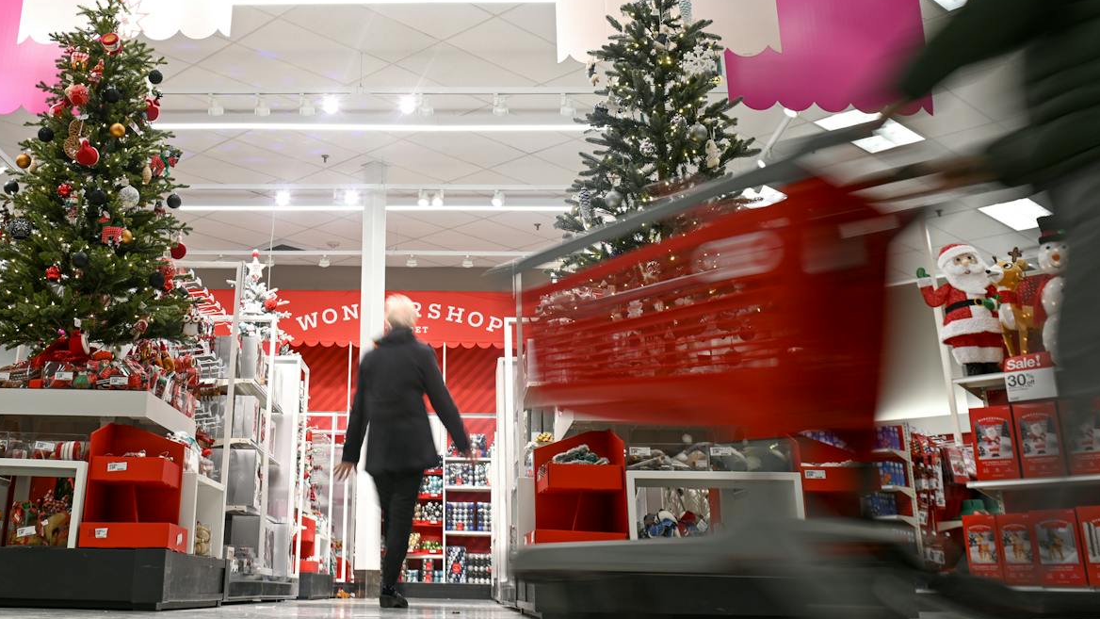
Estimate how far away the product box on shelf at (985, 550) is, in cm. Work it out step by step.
Edges: (978, 512), (986, 576)
True size ≈ 36.9 cm
Size in the image = √((986 - 978)² + (576 - 512)²) = 64 px
Focal length ≈ 1010 px
Distance from the camera = focal length · true size / size in the image = 1010 · 36.9 / 64 = 582.3 cm
